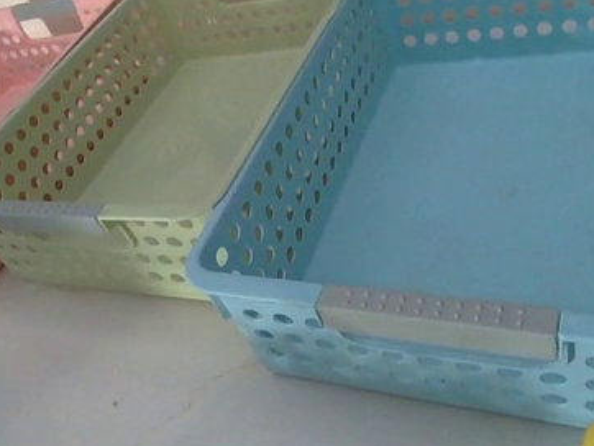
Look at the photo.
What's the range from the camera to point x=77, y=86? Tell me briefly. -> Point x=77, y=86 lies at roughly 47.8 cm from the camera.
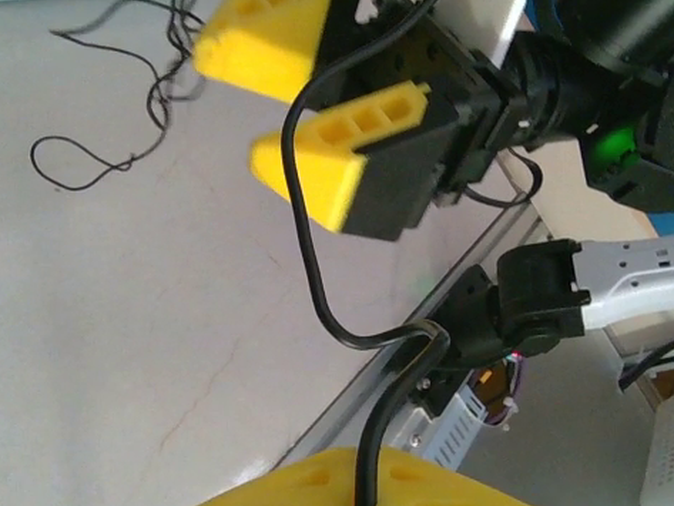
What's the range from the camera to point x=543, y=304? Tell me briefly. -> Point x=543, y=304 lies at roughly 45.0 cm from the camera.
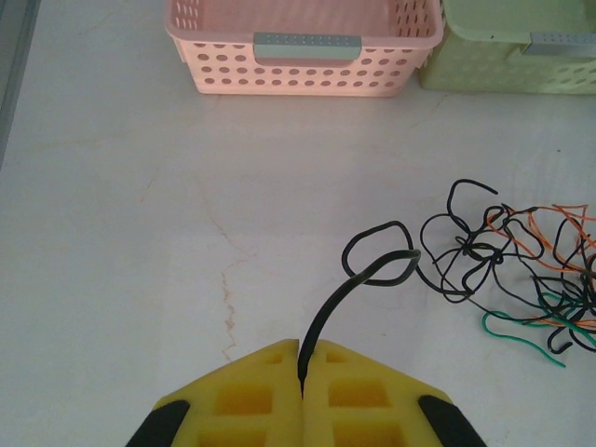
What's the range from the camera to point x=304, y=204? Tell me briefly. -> Point x=304, y=204 lies at roughly 31.6 cm from the camera.
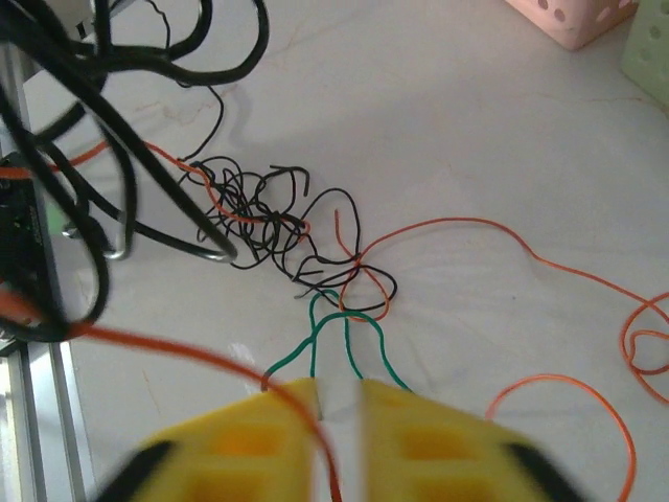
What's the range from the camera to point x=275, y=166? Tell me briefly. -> Point x=275, y=166 lies at roughly 30.1 cm from the camera.
